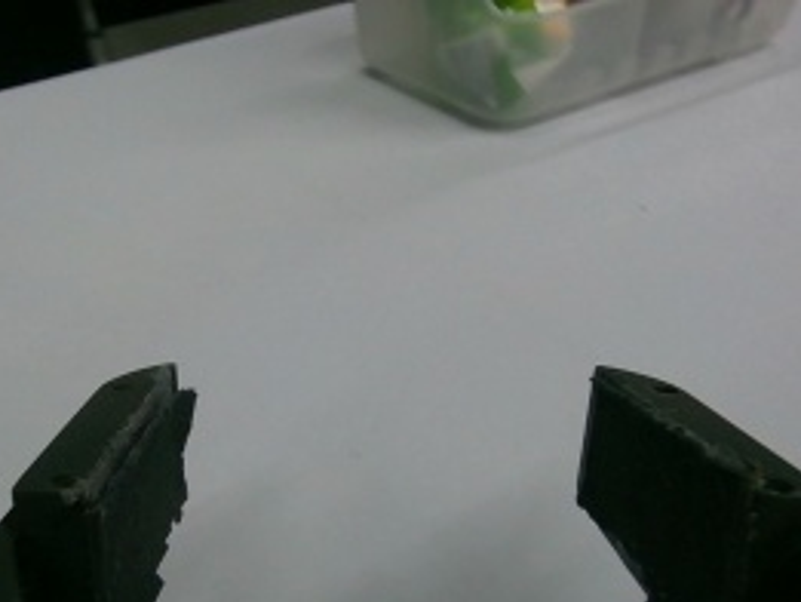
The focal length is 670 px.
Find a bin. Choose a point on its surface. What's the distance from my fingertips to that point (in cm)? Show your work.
Where the fingertips would meet: at (381, 413), depth: about 11.4 cm
Bin: at (581, 53), depth: about 29.7 cm
Ahead = object depth - fingertip depth = 29.7 - 11.4 = 18.3 cm
Right of the fingertips: about 10.5 cm
Down from the fingertips: about -14.9 cm
Straight-line distance = sqrt(ahead^2 + right^2 + down^2) = sqrt(18.3^2 + 10.5^2 + (-14.9)^2) = 25.8 cm
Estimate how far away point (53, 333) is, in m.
0.221
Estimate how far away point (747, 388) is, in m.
0.182
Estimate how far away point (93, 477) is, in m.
0.070
